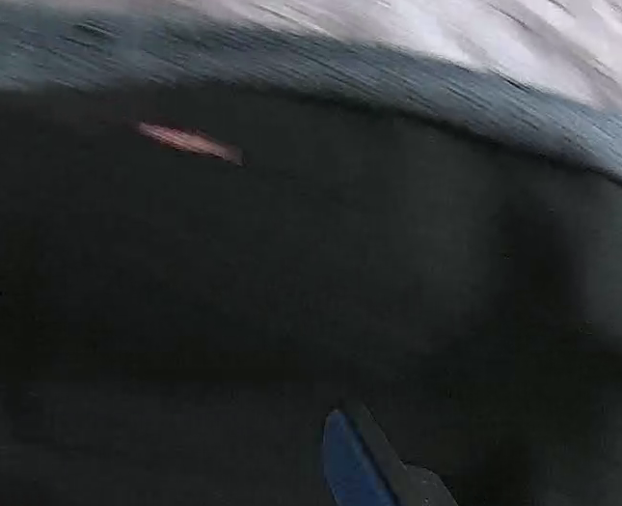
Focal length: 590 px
Measured point to point, the surface at (261, 280) and the surface at (555, 165) are 128 mm apart.
Looking through the camera, the surface at (284, 90) is about 210 mm away.
The distance between the lens and the surface at (580, 218) is 215 mm.
The surface at (555, 165) and the surface at (59, 161) differ in depth, and the closer of them is the surface at (59, 161).
Measured from the camera, the surface at (283, 94) is 209 mm away.
The estimated distance from the surface at (284, 90) to the surface at (554, 52) is 138 mm.
The range from the camera to the surface at (554, 52) is 252 mm.
The surface at (261, 280) sits 188 mm from the camera.
